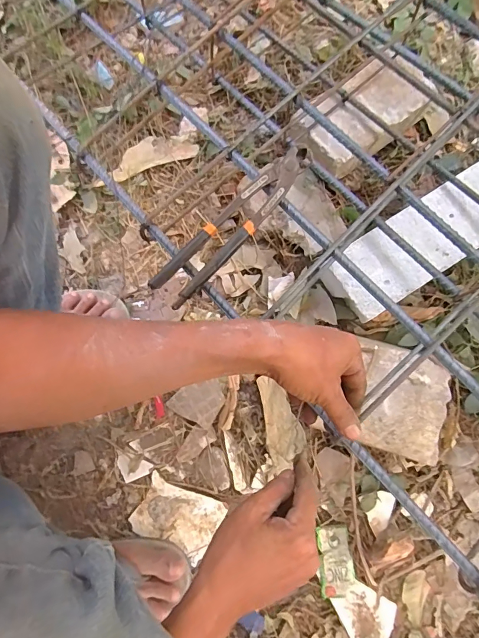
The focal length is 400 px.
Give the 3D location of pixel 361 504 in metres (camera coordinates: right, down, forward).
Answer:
(0.160, 0.243, 0.525)

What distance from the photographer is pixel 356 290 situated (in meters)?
0.528

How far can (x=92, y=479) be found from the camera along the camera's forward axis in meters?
0.547

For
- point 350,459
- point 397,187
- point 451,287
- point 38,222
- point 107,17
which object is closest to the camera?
point 38,222

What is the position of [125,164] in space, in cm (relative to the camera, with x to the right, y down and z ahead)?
(-17.4, -23.7, 61.5)

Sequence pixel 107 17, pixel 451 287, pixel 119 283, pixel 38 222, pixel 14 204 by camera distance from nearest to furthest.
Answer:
pixel 14 204
pixel 38 222
pixel 451 287
pixel 119 283
pixel 107 17

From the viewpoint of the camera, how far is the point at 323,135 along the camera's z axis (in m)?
0.562

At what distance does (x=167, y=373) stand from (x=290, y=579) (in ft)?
0.675

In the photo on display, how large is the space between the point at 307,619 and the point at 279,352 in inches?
15.80

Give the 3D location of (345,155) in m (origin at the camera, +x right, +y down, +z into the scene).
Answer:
(0.145, -0.224, 0.550)

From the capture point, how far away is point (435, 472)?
21.26 inches

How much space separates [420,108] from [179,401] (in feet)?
1.803

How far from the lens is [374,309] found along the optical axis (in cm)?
52.5

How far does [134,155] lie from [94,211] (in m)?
0.106

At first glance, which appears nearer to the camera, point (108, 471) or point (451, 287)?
point (451, 287)

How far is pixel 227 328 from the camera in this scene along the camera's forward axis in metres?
0.311

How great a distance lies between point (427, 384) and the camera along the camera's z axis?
519mm

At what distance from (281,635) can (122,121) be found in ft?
2.451

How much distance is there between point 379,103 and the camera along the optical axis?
582 mm

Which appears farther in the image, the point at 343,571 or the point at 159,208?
the point at 159,208

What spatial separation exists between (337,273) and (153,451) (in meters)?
0.351

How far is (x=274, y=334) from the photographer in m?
0.317

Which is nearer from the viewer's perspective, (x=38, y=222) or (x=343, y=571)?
(x=38, y=222)
